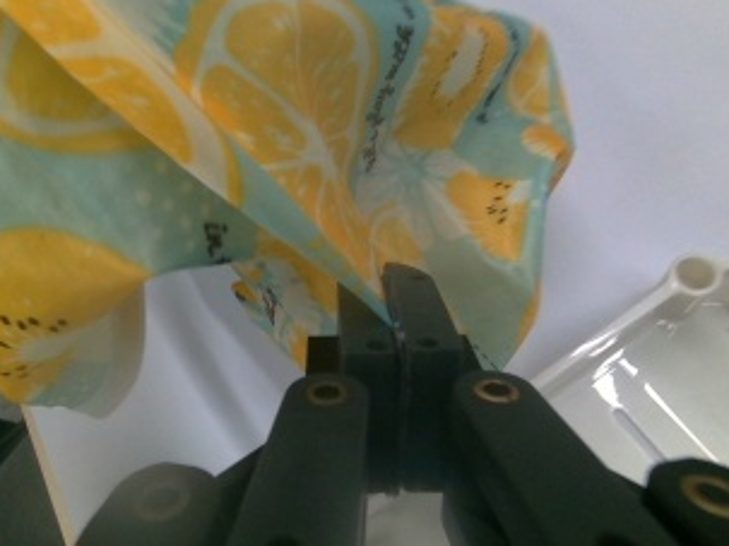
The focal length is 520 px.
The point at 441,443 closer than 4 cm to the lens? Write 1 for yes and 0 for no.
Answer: 0
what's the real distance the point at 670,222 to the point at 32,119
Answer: Straight line: 24.8 cm.
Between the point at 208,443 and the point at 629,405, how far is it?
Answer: Straight line: 20.0 cm.
